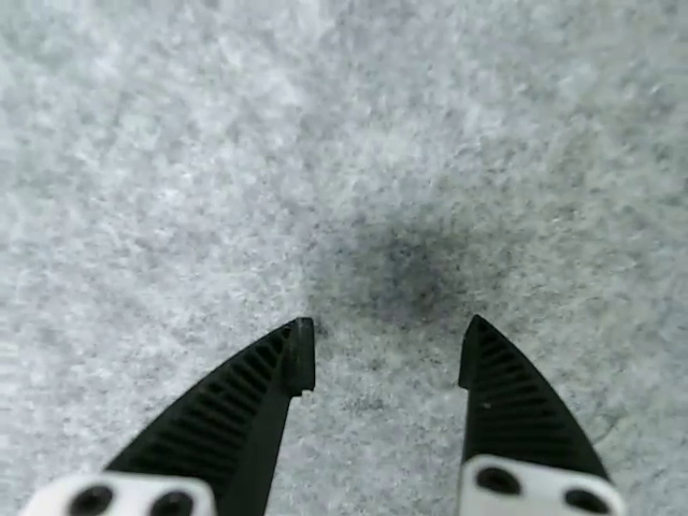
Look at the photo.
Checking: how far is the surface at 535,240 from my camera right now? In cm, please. I'd say 11.6 centimetres.
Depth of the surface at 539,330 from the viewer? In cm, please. That's 12.7 centimetres.
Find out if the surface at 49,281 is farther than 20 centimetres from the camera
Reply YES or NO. NO
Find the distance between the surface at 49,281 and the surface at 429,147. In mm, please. approx 95 millimetres
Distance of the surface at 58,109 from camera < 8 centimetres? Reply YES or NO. NO
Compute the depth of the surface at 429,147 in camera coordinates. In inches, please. The depth is 4.2 inches.
